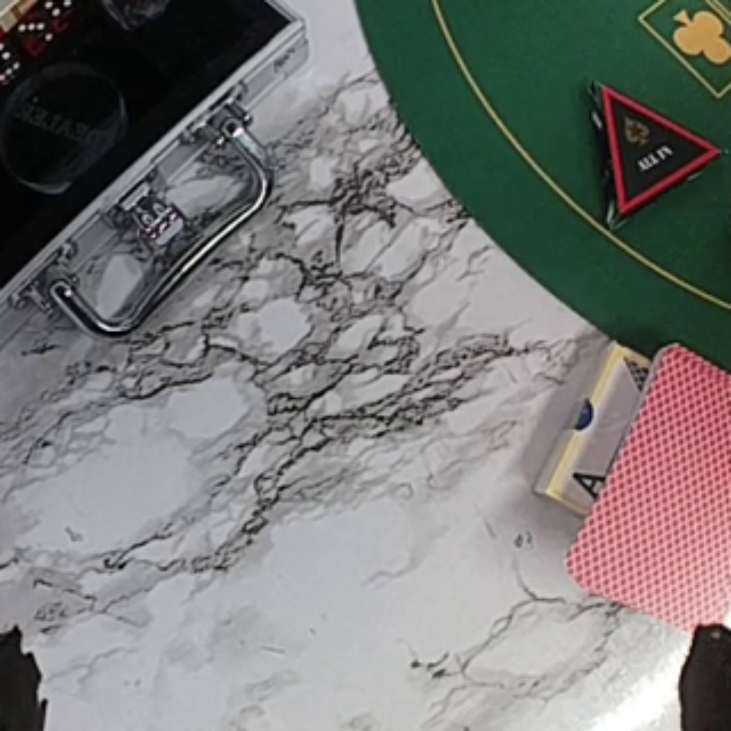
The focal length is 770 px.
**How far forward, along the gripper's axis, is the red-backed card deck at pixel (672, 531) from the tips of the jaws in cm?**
13.0 cm

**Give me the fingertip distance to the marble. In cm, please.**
20.5 cm

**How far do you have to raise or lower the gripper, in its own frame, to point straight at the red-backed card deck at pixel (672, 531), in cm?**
9.8 cm down

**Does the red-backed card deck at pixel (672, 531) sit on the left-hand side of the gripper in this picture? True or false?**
False

